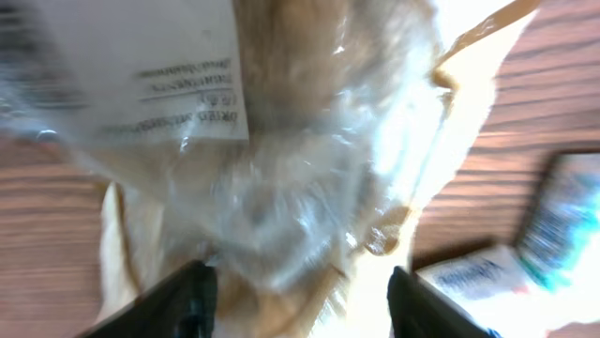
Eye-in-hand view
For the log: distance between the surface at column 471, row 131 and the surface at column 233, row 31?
8.6 cm.
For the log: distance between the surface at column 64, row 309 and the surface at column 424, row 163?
19.1 cm.
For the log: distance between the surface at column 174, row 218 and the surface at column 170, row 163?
2.4 cm.
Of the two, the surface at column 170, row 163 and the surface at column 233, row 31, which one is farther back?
The surface at column 170, row 163.
